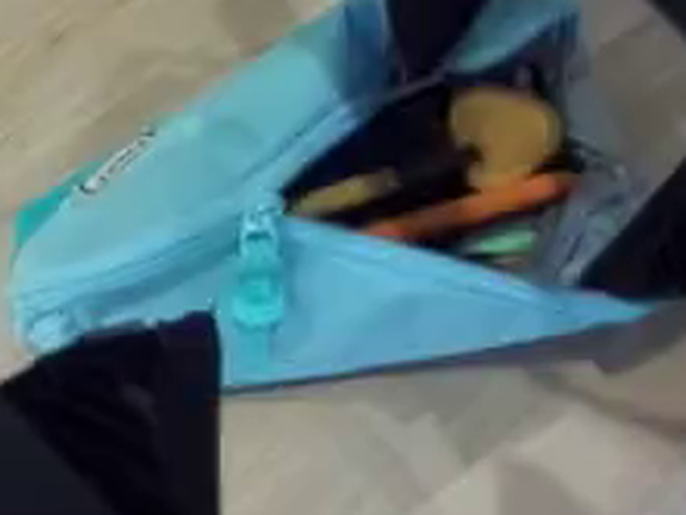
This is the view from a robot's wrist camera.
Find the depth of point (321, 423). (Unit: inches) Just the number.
16.5
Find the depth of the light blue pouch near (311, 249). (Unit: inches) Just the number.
14.5
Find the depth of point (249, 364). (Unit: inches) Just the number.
15.4
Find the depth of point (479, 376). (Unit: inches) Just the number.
16.9
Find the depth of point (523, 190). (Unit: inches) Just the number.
16.7
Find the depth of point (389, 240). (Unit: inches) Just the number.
16.0
